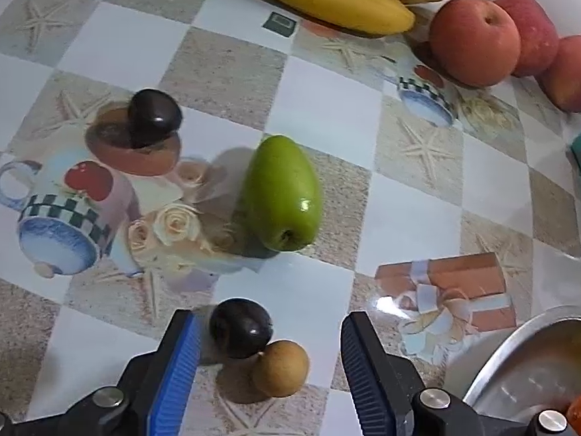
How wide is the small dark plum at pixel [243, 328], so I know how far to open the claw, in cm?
2.6 cm
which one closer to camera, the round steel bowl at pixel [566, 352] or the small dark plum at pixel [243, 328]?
the small dark plum
